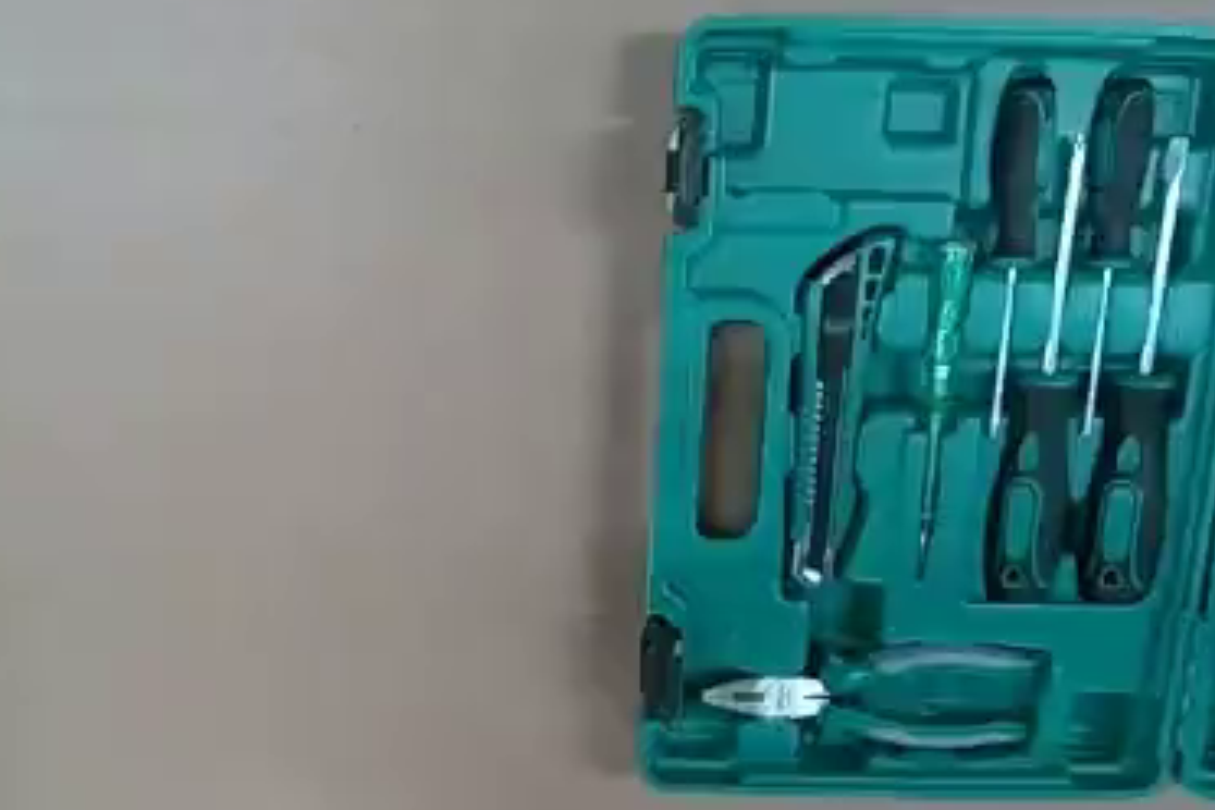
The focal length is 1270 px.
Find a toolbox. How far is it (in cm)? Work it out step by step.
Location: (1059, 488)
Edges: (1052, 794), (1069, 24)
Size in the image = sqrt((1069 - 1052)^2 + (794 - 24)^2) = 770 px
Real size ≈ 35.4 cm
Distance = focal length * real size / size in the image = 1270 * 35.4 / 770 = 58.4 cm
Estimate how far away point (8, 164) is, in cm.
57.8
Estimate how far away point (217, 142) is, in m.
0.574
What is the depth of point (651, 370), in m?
0.596
